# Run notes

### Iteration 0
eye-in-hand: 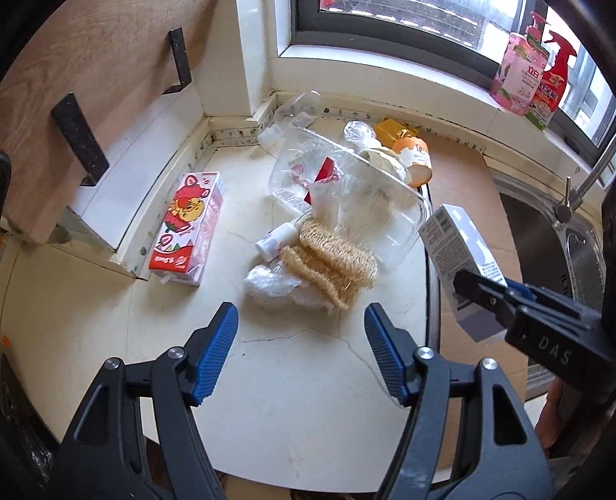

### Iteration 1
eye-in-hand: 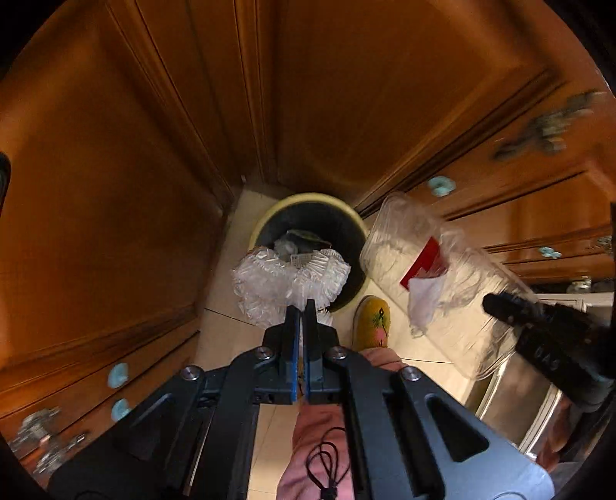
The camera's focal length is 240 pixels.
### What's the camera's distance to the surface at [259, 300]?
It's 14.5cm away.

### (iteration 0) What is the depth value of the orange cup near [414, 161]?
Approximately 29.1cm.

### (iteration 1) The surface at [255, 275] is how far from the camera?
Around 14.7cm.

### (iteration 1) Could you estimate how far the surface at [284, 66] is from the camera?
Close to 17.7cm.

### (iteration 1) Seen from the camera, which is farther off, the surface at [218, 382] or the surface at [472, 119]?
The surface at [472, 119].

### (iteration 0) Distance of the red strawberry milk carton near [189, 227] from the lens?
Approximately 23.4cm.

